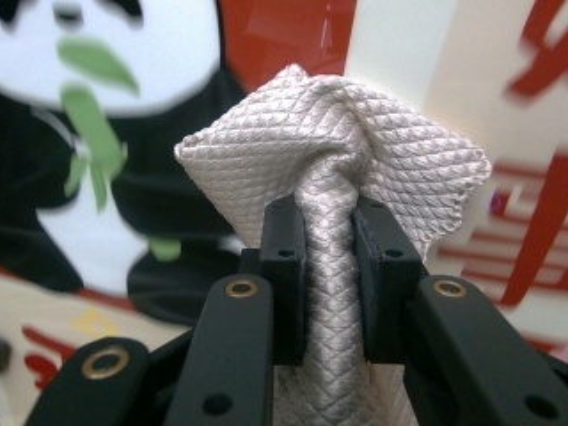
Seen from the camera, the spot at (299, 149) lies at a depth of 88 millimeters.
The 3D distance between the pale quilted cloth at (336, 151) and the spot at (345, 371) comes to 48 millimeters.
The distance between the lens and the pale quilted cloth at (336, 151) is 89 millimeters.
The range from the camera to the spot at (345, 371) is 80 millimeters.
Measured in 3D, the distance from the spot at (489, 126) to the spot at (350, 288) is 48 millimeters.
